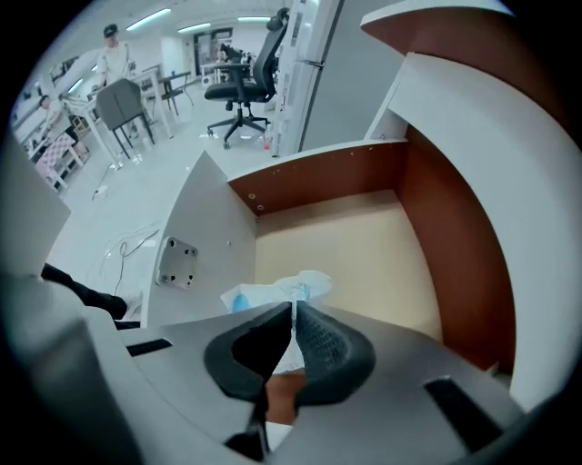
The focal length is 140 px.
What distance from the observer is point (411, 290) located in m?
0.161

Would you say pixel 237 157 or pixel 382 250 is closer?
pixel 382 250

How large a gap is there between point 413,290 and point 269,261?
240mm

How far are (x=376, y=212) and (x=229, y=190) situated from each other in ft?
0.847

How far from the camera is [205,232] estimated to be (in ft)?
0.515

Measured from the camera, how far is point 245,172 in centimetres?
20.0

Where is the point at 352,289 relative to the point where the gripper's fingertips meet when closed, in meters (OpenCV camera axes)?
(0.097, 0.032, 0.081)

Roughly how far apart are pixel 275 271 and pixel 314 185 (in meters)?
0.160

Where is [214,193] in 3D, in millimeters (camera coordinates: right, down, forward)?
(-112, -56, 180)

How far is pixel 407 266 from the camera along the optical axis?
177 mm

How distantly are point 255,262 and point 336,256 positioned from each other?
14.3cm

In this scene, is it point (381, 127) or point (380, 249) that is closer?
point (381, 127)

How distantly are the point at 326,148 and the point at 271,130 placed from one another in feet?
3.751

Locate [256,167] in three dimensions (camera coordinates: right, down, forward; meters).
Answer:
(-0.053, -0.099, 0.195)

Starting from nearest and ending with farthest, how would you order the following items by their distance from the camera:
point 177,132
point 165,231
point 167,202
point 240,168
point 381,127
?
point 165,231 < point 381,127 < point 167,202 < point 240,168 < point 177,132

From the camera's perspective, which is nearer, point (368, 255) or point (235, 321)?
point (235, 321)

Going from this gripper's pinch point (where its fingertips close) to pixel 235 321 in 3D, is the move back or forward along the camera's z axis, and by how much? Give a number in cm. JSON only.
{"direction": "back", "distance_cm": 4.0}

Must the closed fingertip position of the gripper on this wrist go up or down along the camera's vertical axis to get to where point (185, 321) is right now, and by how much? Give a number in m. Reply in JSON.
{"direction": "down", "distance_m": 0.036}

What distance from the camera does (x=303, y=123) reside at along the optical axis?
0.453 meters

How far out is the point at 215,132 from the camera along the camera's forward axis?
121.9 cm

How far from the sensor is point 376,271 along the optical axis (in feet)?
0.619

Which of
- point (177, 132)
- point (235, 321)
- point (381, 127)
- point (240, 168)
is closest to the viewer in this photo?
point (235, 321)

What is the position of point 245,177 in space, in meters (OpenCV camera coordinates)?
(-0.073, -0.086, 0.202)

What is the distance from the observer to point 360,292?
0.182 m

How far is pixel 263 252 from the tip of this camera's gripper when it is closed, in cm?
15.3

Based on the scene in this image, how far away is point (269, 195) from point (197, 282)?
0.580 ft

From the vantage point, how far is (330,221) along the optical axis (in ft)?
0.793
